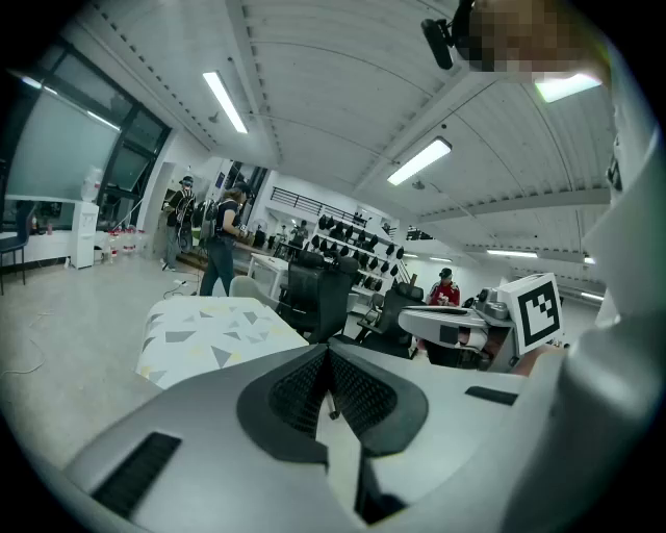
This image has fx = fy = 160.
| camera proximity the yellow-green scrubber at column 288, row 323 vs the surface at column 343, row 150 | can't see any yellow-green scrubber |
| camera depth of the cloth at column 213, row 334 | 0.5 metres |
| closer one (the surface at column 222, row 356, the surface at column 435, row 167) | the surface at column 222, row 356 |
